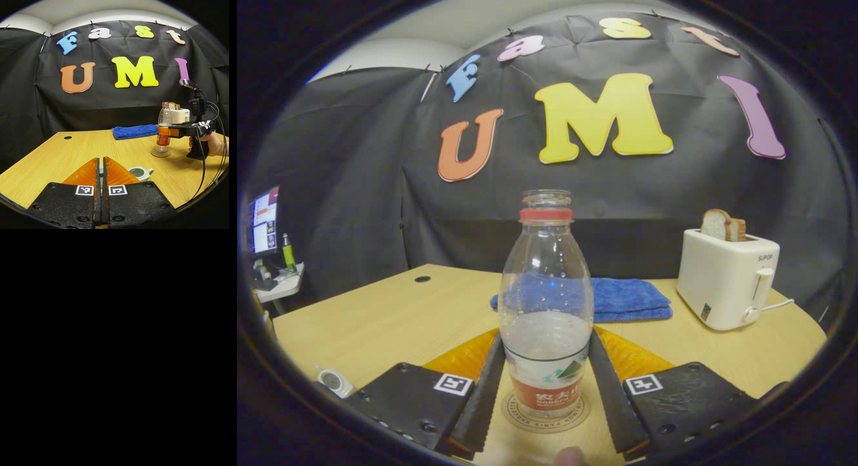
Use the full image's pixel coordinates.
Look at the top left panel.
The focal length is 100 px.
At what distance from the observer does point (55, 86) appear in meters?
0.72

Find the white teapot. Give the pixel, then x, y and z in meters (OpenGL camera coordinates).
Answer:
(140, 172), at (0.068, -0.158, -0.203)

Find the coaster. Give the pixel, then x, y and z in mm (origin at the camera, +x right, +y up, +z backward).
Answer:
[160, 154], at (191, -178, -352)

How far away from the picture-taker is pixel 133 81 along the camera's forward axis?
724mm

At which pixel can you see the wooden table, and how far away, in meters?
(59, 152), 0.385 meters

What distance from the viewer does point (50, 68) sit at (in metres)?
0.71

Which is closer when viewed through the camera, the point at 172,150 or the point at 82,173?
the point at 82,173

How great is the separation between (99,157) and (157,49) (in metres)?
1.03

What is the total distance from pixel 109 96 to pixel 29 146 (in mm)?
809

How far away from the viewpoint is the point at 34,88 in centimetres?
67.3

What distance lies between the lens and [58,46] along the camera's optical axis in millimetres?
696

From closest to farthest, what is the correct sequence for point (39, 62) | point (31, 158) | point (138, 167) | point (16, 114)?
point (138, 167), point (31, 158), point (16, 114), point (39, 62)

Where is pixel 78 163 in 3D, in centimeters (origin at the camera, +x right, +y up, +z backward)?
(-12.8, -20.7, -31.7)

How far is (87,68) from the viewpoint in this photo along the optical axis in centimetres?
73.4

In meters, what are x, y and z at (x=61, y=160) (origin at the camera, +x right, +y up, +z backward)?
(-0.205, -0.208, -0.326)

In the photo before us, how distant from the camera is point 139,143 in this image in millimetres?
497

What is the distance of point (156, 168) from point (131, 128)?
1.343ft

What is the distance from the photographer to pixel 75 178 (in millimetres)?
81

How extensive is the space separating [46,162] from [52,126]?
1.880 ft

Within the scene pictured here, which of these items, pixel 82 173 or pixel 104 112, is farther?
pixel 104 112
